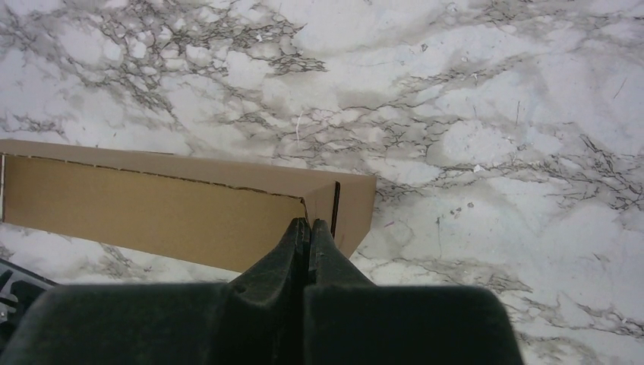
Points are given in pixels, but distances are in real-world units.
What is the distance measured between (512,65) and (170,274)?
0.47m

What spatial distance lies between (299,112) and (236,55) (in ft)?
0.35

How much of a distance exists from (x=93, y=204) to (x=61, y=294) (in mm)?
226

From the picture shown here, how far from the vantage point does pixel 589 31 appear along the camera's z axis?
0.967 ft

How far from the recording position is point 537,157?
312mm

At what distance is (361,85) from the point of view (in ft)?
1.16

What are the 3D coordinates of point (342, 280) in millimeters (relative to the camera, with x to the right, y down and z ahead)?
(5, 23, 79)

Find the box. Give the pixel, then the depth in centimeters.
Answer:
[152,214], 20.6 centimeters

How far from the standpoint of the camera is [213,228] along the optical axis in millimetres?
194

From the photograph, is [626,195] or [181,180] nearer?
[181,180]

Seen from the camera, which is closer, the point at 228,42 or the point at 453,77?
the point at 453,77

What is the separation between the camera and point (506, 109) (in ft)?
1.04

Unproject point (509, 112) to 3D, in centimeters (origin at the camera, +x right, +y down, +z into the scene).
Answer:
(18.0, -7.0, 31.6)

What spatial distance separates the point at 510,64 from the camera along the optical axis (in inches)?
12.32

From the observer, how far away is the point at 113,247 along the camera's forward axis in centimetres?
45.6

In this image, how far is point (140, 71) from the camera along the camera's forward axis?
1.398 ft

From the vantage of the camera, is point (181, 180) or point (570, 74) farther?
point (570, 74)

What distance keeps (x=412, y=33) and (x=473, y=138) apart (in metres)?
0.12
